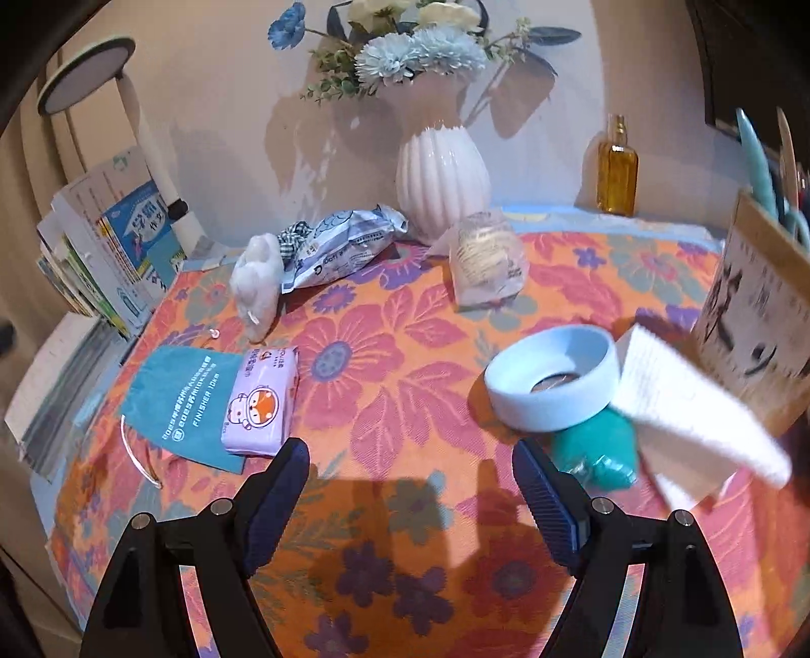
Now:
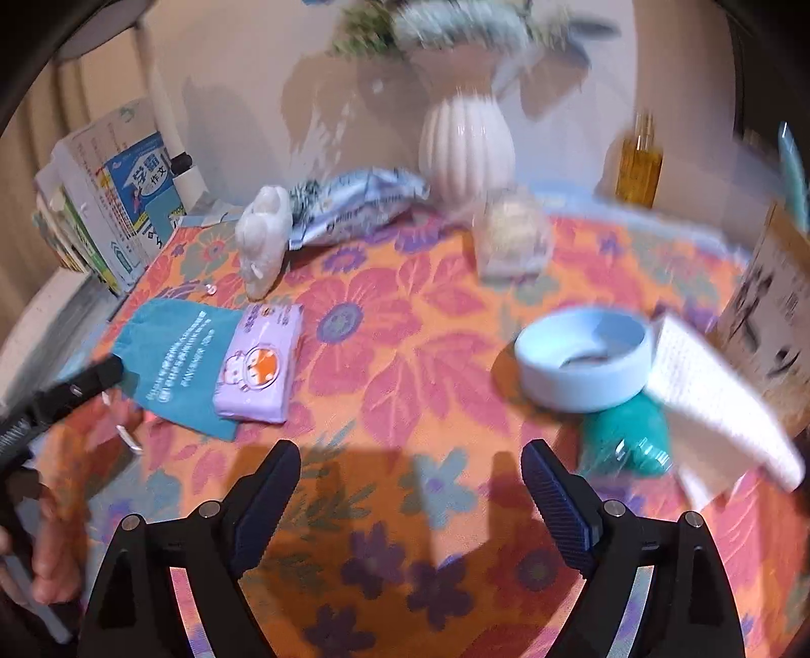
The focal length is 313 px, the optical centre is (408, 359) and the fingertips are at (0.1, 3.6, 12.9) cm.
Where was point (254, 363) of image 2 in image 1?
[255, 404]
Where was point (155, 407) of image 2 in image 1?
[170, 445]
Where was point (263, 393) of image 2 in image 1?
[264, 430]
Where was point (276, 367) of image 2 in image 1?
[274, 406]
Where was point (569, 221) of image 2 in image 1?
[548, 236]
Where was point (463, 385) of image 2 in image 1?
[442, 413]
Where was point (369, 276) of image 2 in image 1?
[357, 313]
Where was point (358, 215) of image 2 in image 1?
[344, 254]
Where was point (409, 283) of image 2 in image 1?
[393, 318]
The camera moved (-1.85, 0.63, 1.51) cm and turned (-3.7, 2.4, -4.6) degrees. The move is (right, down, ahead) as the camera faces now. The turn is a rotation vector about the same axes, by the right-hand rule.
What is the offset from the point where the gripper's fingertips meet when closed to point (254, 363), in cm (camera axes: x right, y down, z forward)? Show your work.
Same point in image 1: (255, 404)
Lens distortion: too large to triangulate
Depth ≈ 15.4 cm
Right of the camera ≈ -8.3 cm
Down from the camera ≈ 0.2 cm
From the fingertips = (right, down, depth) - fingertips = (-8.3, 0.2, 15.4) - (0.1, 3.6, 12.9) = (-8.4, -3.4, 2.5) cm
Between the fingers? no
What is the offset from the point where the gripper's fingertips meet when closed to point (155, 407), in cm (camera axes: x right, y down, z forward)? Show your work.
Same point in image 1: (170, 445)
Lens distortion: too large to triangulate
Depth ≈ 14.4 cm
Right of the camera ≈ -15.6 cm
Down from the camera ≈ 3.0 cm
From the fingertips = (right, down, depth) - fingertips = (-15.6, 3.0, 14.4) - (0.1, 3.6, 12.9) = (-15.7, -0.6, 1.5) cm
Between the fingers? no
